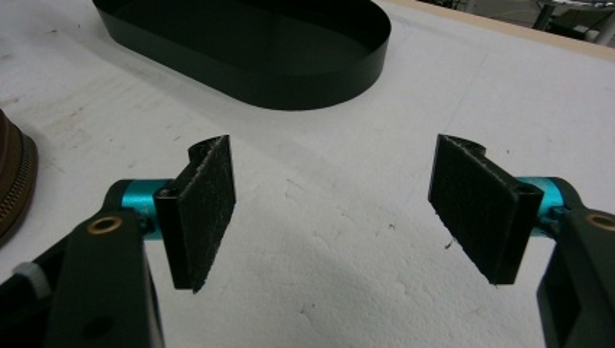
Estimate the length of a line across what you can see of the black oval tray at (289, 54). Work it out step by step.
Physical size ~ 19.9 cm
Edges: (145, 55), (383, 55)
Apparent size = 383 - 145 = 238 px
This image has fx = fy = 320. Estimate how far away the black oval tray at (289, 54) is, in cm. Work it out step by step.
Distance = focal length * physical size / apparent size = 320 * 19.9 / 238 = 26.8 cm
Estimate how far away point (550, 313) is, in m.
0.069
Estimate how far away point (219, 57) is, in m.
0.275
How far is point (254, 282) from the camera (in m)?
0.148
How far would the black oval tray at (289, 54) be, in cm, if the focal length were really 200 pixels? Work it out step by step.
Distance = focal length * physical size / apparent size = 200 * 19.9 / 238 = 16.7 cm
